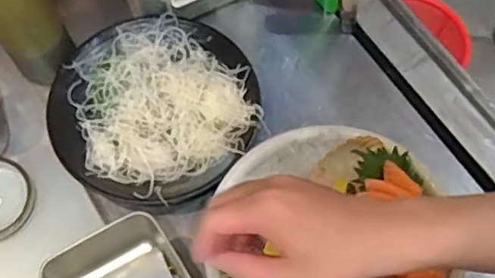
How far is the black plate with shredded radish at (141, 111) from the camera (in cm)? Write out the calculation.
Edges: (46, 113), (263, 113)
Actual size ≈ 22.4 cm
Size in the image = 263 - 46 = 217 px
Focal length ≈ 610 px
Distance = focal length * actual size / size in the image = 610 * 22.4 / 217 = 63.0 cm
